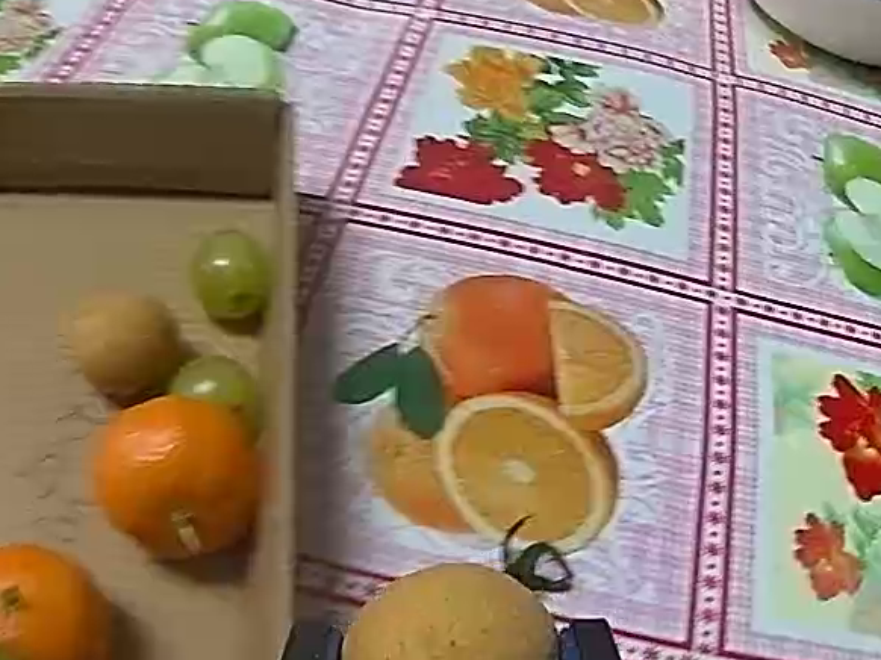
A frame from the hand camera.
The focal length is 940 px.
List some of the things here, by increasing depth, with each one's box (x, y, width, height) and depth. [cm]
- orange tangerine: [365, 407, 104, 126]; 23.1 cm
- orange tangerine: [436, 394, 182, 157]; 23.5 cm
- orange tangerine: [549, 298, 99, 133]; 25.7 cm
- orange tangerine: [421, 274, 133, 130]; 25.9 cm

